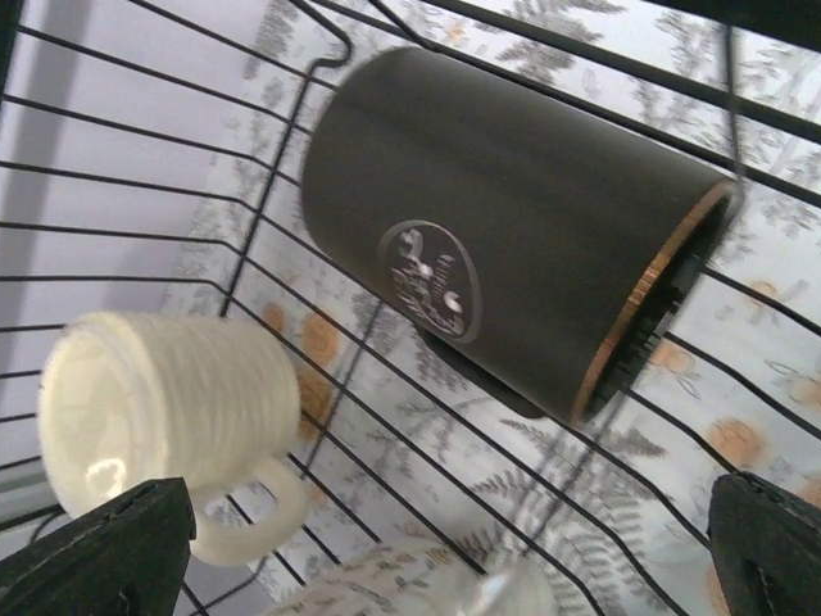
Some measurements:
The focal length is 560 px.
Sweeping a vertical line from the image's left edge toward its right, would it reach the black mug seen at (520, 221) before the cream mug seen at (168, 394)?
no
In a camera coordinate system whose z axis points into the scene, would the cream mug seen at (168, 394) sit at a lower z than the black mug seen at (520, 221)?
no
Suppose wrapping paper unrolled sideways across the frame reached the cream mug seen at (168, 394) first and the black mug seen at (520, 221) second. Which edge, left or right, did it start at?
left
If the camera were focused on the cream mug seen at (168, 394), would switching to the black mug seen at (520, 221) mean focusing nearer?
yes
